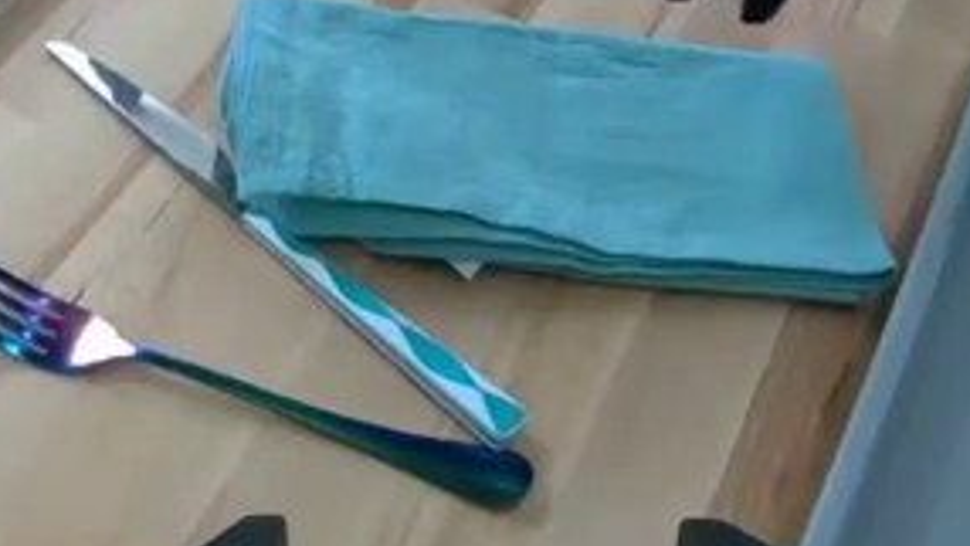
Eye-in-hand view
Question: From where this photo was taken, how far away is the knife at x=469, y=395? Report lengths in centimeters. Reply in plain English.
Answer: The camera sees the knife at x=469, y=395 at a depth of 34.8 cm.

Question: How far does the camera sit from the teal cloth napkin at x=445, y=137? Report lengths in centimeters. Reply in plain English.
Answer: The estimated depth of the teal cloth napkin at x=445, y=137 from the camera is 40.7 cm.

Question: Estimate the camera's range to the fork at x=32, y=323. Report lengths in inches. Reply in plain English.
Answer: Along the camera's viewing axis, the fork at x=32, y=323 is 14.0 in out.

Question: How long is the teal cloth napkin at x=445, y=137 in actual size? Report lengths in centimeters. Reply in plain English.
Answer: Physically, the teal cloth napkin at x=445, y=137 is about 23.8 cm in length.

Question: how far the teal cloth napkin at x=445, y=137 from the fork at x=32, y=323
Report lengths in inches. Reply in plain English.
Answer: The teal cloth napkin at x=445, y=137 and the fork at x=32, y=323 are 6.4 in apart.

